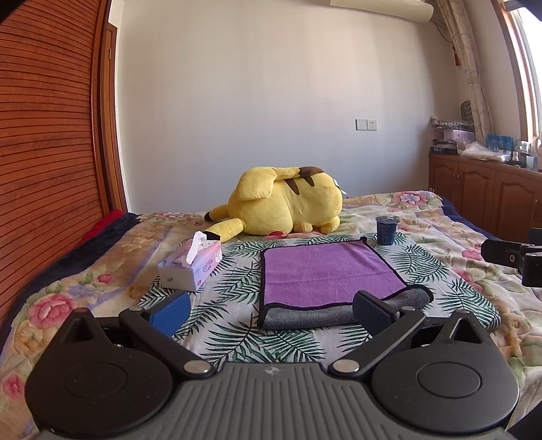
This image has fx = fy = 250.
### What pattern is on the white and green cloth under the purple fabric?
It has a pattern of green, palm-like leaves on a white background.

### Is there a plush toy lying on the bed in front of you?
Yes, there is.

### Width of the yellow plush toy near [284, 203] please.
8.0 inches

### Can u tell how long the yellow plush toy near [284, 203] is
14.4 inches

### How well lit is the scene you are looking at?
The scene is brightly lit, with daylight coming from the window on the right.

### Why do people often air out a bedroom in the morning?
Opening the windows lets stale, humid air out and brings fresh air in.

